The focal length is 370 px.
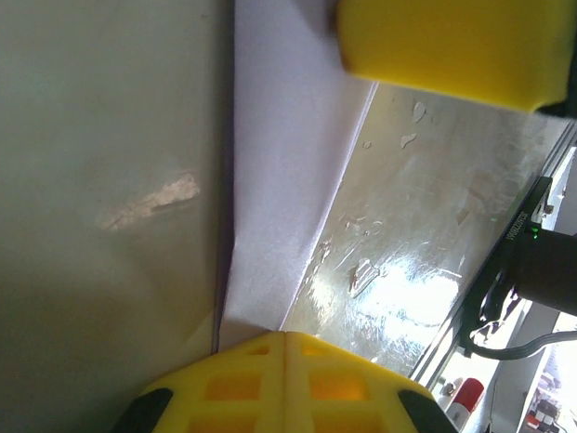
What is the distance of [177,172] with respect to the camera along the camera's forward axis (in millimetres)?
61

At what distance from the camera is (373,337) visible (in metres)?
0.147

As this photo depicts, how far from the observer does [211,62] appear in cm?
6.0

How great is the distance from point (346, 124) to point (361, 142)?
1.3cm

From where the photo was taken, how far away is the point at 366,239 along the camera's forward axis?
118mm

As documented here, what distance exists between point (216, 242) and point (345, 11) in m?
0.051

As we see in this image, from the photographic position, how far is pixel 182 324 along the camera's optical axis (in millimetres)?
70

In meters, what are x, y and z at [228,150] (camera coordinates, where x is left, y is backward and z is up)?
(0.011, -0.067, 0.012)

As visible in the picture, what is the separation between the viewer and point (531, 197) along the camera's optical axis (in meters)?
0.338

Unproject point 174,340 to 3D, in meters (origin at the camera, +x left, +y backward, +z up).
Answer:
(0.022, -0.070, -0.024)

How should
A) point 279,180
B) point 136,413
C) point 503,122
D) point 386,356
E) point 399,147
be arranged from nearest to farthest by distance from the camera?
point 136,413 → point 279,180 → point 399,147 → point 386,356 → point 503,122

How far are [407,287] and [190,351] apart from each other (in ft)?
0.366

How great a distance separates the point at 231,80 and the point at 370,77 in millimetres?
30

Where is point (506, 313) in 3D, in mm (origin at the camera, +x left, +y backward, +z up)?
(-191, -320, -85)

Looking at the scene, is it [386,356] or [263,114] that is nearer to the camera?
[263,114]

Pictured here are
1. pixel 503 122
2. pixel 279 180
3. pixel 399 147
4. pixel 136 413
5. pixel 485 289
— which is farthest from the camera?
pixel 485 289

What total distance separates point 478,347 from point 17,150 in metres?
0.313

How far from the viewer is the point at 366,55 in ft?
0.234

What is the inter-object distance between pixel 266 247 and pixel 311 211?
0.052 ft

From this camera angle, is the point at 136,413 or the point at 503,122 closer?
the point at 136,413

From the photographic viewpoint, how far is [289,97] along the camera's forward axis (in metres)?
0.073

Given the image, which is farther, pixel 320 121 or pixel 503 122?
pixel 503 122

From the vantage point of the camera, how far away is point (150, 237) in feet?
0.197
